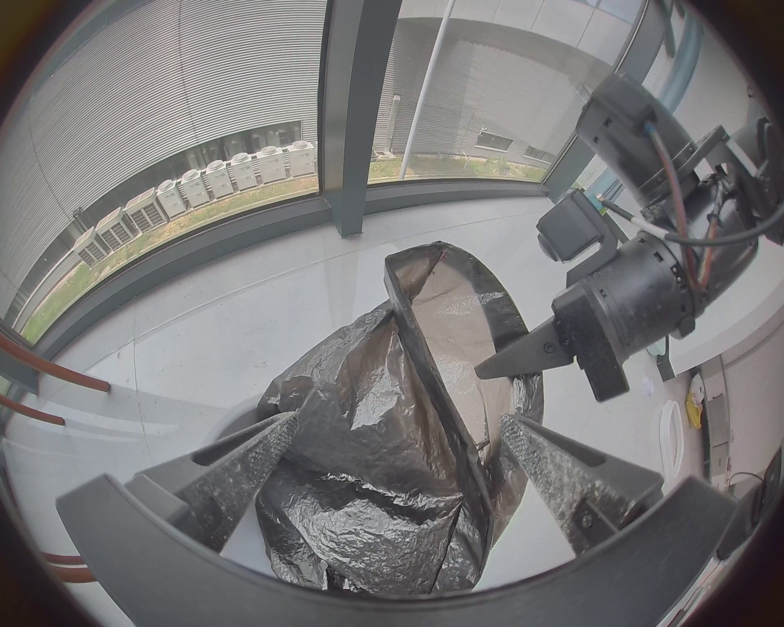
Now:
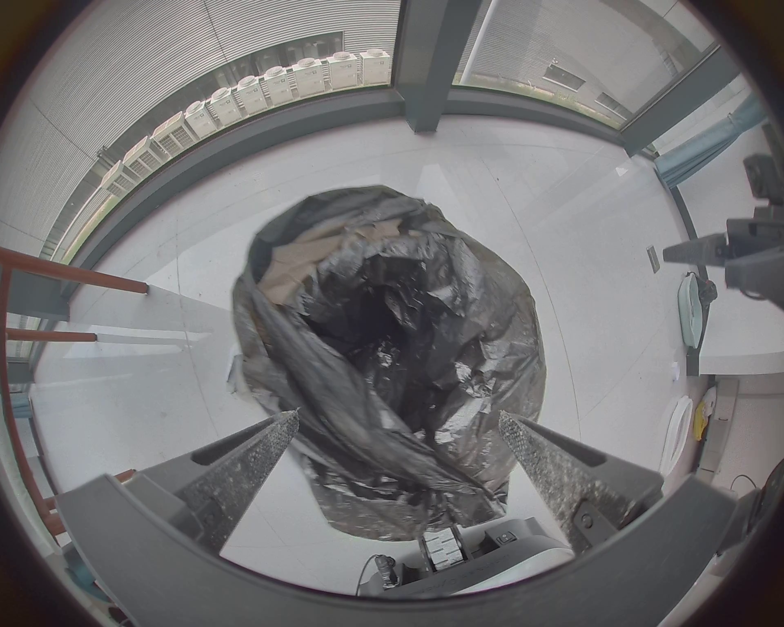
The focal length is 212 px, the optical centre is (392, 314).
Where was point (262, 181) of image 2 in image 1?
[209, 293]
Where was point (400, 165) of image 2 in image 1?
[331, 271]
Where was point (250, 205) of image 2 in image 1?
[199, 317]
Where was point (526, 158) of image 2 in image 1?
[452, 239]
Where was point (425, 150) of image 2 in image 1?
[355, 253]
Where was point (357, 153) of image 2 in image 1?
[292, 262]
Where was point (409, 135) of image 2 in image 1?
[338, 240]
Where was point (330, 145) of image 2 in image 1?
[268, 256]
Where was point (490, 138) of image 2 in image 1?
[415, 227]
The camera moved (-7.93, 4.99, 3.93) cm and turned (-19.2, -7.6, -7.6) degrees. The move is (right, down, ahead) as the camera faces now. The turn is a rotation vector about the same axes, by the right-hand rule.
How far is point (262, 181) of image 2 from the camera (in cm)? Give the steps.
Match in image 1: (209, 293)
Lens distortion: too large to triangulate
Depth ≈ 38.5 cm
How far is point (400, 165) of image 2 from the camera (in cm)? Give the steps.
Match in image 1: (331, 271)
Lens distortion: too large to triangulate
Depth ≈ 41.9 cm
